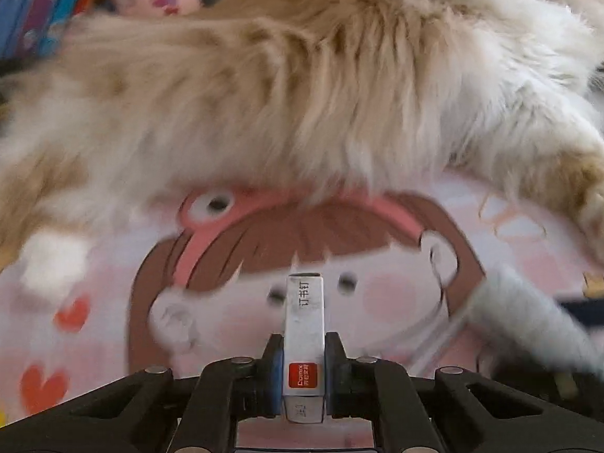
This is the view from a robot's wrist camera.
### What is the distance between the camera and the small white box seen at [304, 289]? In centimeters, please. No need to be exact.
15 centimeters

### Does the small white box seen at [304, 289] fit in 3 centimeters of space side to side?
Yes

